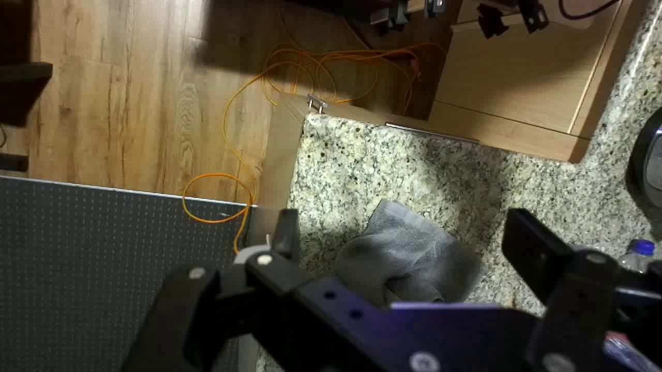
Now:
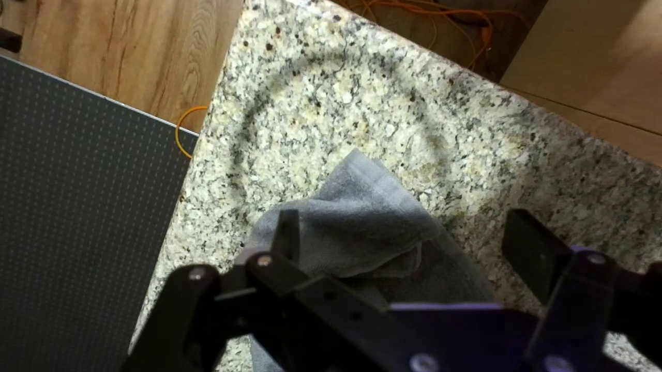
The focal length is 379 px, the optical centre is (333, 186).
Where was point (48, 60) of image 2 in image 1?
[55, 170]
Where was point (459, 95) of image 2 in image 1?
[433, 152]
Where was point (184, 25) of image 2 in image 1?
[172, 113]
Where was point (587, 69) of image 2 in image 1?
[495, 86]
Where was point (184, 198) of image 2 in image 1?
hidden
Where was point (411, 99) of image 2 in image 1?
[408, 161]
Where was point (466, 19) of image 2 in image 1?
[396, 56]
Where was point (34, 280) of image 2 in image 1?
[76, 369]
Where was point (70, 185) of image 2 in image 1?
[95, 273]
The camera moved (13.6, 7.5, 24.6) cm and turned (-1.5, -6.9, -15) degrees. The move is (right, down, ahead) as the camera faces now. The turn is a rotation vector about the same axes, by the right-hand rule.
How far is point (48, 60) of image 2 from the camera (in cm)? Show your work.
In image 1: (55, 170)
Lens distortion: small
Corrected for the turn = (55, 170) rotated by (1.5, 6.9, 15) degrees = (132, 101)
Parallax in x = 132 - 48 = 84 px
Pixels from centre = 132 - 333 = -201 px
Depth = (focal length * move right - pixels from centre * move ahead) / parallax = (379 * 13.6 - (-201) * 24.6) / 84 = (5154.4 - (-4944.6)) / 84 = 10099 / 84 = 120.2 cm
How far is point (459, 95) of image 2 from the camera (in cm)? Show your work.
In image 1: (433, 152)
Lens distortion: small
Corrected for the turn = (433, 152) rotated by (1.5, 6.9, 15) degrees = (490, 175)
Parallax in y = 175 - 95 = 80 px
Pixels from centre = 175 - 186 = -11 px
Depth = (focal length * move down - pixels from centre * move ahead) / parallax = (379 * 7.5 - (-11) * 24.6) / 80 = (2842.5 - (-270.6)) / 80 = 3113.1 / 80 = 38.9 cm
